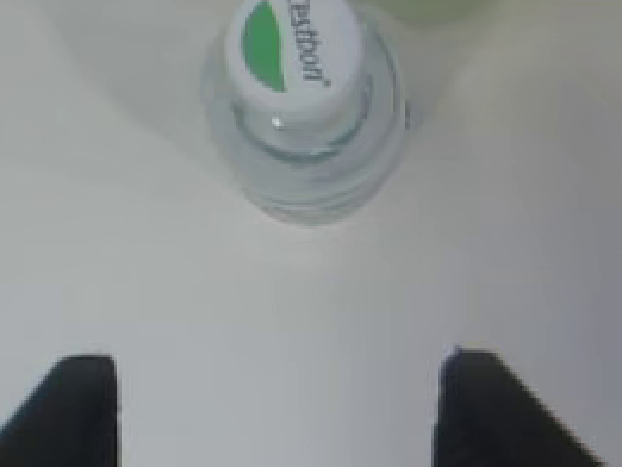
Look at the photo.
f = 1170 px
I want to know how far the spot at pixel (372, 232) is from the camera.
About 17.1 in
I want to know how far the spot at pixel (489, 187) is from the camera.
About 17.1 in
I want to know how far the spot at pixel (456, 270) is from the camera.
About 17.0 in
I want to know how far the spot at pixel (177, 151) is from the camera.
About 17.2 in
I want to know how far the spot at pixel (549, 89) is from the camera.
About 17.2 in
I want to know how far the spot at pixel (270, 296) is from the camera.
About 17.0 in
